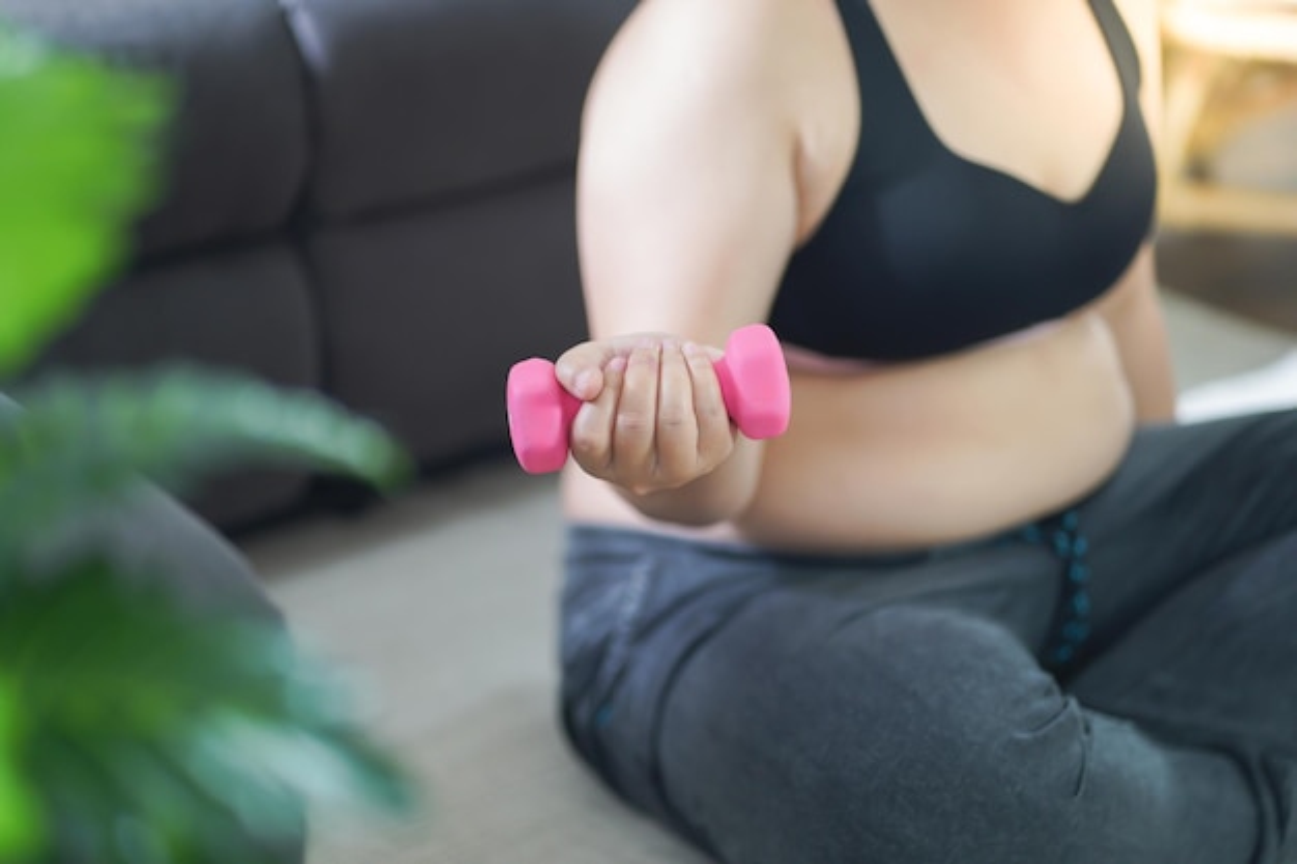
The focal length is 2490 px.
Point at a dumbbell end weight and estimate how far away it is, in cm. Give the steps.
Location: (755, 382)
Opposite edges: (748, 326), (763, 438)
Span in the image = √((763 - 748)² + (438 - 326)²) = 113 px
Actual span ≈ 7.0 cm
Depth = focal length · actual span / span in the image = 2490 · 7.0 / 113 = 154.2 cm
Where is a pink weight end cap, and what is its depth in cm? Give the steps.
Location: (537, 417)
Opposite edges: (531, 359), (545, 473)
Span in the image = √((545 - 531)² + (473 - 359)²) = 115 px
Actual span ≈ 7.0 cm
Depth = focal length · actual span / span in the image = 2490 · 7.0 / 115 = 151.6 cm
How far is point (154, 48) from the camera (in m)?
2.217
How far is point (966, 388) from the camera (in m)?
1.903
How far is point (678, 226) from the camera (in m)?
1.729
